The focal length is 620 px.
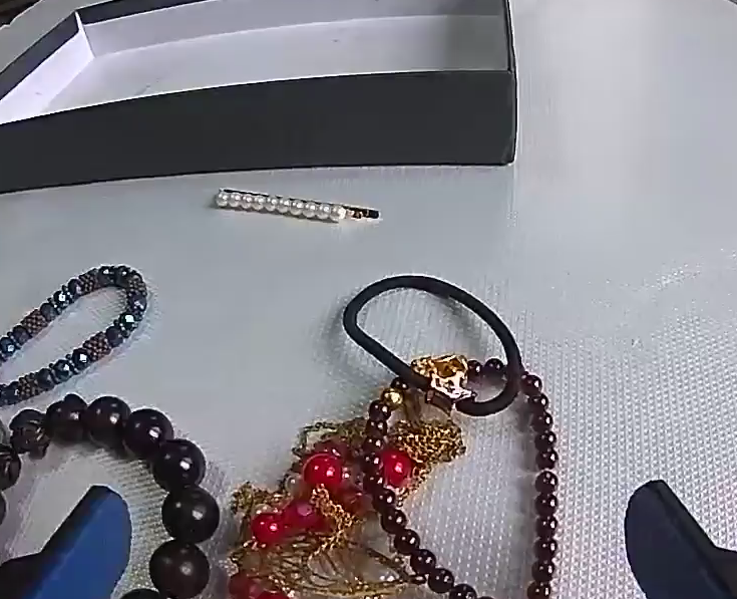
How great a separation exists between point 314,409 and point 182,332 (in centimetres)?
5.7

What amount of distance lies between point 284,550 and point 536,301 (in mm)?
105

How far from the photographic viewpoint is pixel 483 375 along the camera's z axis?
0.165m

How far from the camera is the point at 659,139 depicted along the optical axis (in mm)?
238

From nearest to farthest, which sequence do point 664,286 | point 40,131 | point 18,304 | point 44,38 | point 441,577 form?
point 441,577 → point 664,286 → point 18,304 → point 40,131 → point 44,38

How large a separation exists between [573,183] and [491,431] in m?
0.113

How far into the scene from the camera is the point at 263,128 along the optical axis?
0.236m

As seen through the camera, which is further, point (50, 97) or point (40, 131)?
point (50, 97)

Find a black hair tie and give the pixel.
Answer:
(430, 318)

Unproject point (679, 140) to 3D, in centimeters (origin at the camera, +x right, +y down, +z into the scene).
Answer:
(13.3, -6.9, 23.5)

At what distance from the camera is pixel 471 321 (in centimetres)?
18.2

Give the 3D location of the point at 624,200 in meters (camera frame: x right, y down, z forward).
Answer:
(0.094, -0.037, 0.212)

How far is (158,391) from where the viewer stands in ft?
0.586

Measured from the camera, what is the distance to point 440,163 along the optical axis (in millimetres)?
238

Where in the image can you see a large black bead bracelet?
(139,469)

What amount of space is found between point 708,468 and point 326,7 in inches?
13.03

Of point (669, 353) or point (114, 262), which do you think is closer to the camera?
point (669, 353)

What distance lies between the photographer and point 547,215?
211mm

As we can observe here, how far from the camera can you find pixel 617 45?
11.94 inches
